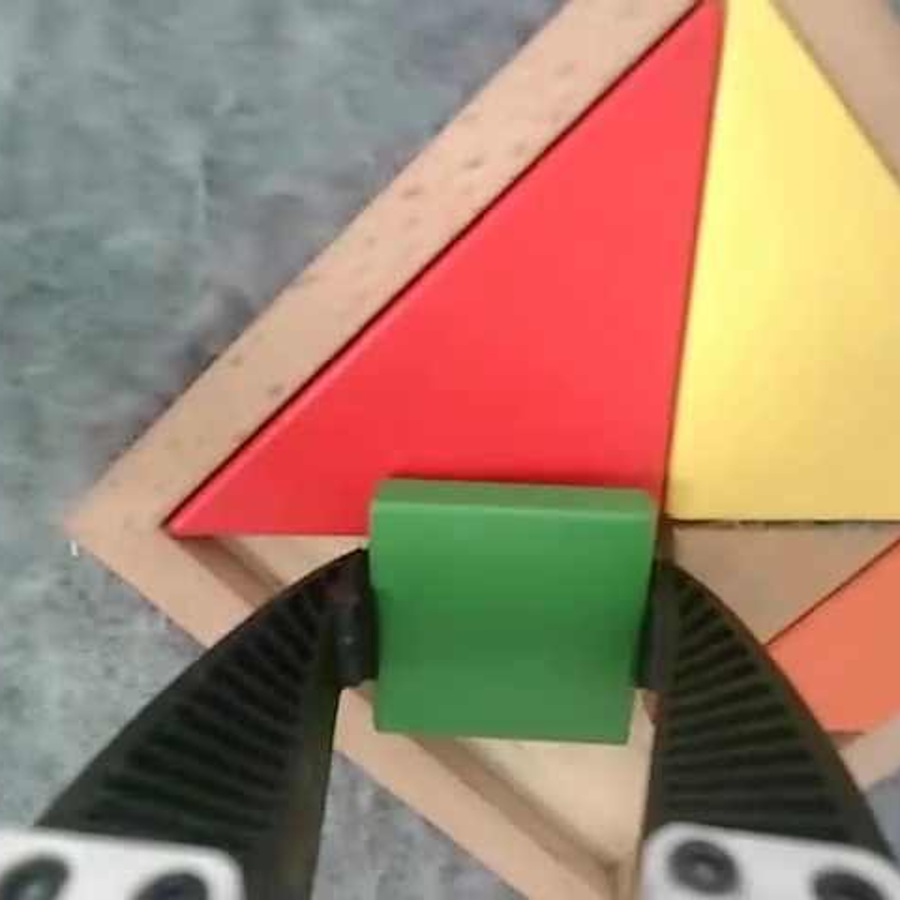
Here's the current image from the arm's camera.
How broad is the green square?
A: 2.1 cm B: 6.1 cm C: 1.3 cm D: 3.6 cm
D
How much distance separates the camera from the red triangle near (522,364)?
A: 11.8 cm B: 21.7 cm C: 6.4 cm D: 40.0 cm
A
